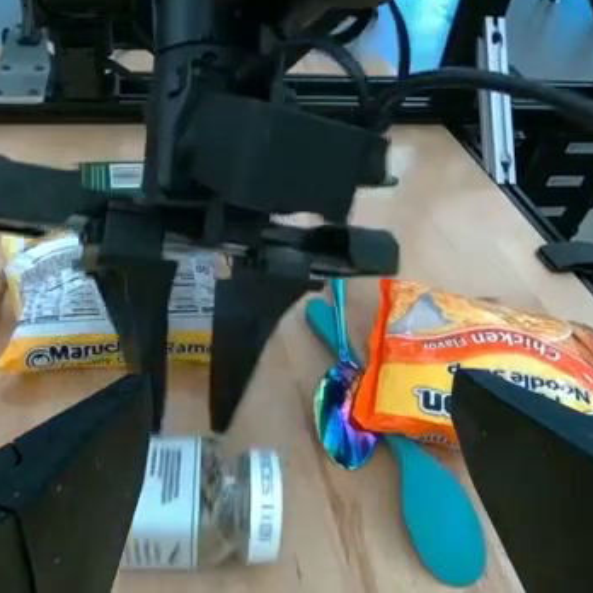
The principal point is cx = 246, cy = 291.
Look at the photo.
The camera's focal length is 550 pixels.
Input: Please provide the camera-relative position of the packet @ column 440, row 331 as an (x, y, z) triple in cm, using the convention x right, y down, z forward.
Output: (10.7, 2.2, 30.3)
